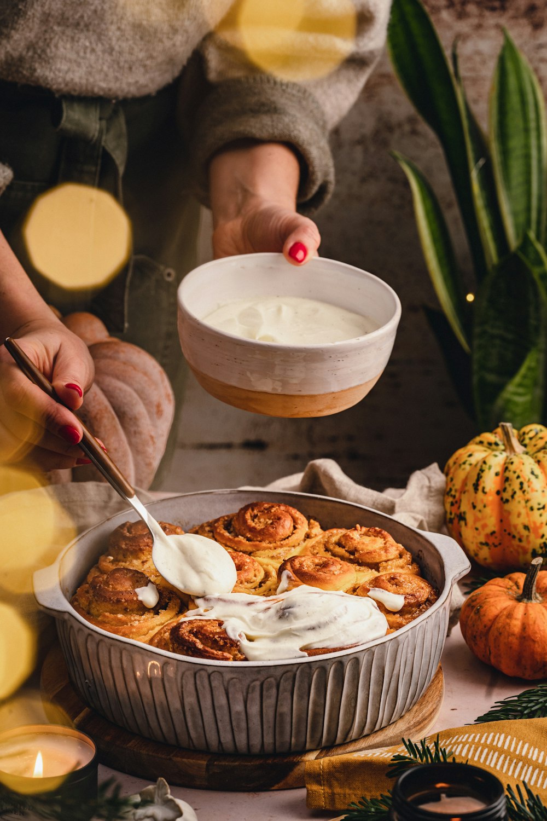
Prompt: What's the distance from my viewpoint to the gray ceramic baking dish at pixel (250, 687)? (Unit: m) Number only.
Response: 0.814

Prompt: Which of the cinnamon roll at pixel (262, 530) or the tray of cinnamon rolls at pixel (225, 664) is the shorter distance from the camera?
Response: tray of cinnamon rolls

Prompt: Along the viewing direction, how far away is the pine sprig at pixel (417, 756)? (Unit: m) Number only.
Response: 0.801

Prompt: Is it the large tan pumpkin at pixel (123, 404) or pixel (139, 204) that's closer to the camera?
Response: large tan pumpkin at pixel (123, 404)

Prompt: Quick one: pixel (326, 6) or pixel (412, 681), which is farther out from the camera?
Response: pixel (326, 6)

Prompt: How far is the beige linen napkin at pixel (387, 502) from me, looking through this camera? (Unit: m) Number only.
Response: 1.106

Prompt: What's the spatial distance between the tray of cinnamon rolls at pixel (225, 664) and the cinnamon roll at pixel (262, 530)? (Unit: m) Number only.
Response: 0.199

